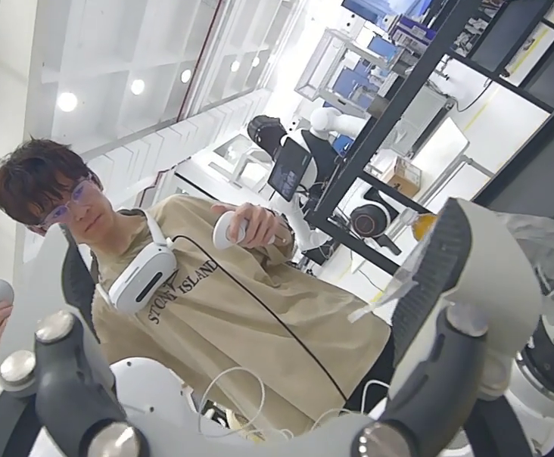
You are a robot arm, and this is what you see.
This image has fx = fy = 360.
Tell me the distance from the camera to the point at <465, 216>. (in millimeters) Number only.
91

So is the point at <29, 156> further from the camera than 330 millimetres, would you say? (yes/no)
Yes.

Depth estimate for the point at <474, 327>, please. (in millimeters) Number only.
78

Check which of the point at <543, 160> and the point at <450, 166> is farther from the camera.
point at <450, 166>

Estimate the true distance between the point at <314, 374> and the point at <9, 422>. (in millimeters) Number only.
634

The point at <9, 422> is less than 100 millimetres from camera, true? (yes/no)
Yes.

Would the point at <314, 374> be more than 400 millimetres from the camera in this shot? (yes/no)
Yes.

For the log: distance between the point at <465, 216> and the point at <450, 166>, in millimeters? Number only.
1554

